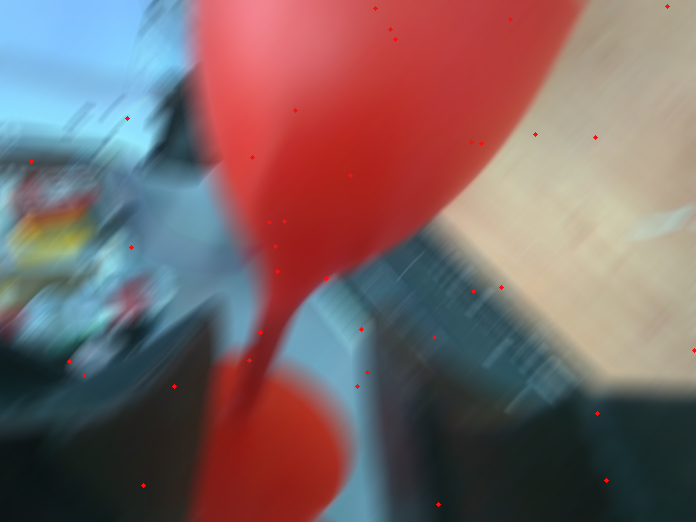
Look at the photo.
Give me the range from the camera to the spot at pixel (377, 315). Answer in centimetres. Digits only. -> 13
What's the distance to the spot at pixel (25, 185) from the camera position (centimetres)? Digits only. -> 69
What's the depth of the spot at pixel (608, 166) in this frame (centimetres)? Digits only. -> 33
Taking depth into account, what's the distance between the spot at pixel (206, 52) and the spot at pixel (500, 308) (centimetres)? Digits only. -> 35
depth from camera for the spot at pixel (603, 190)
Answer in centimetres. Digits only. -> 33
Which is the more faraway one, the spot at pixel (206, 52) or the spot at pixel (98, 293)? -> spot at pixel (98, 293)
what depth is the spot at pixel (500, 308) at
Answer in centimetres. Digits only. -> 39
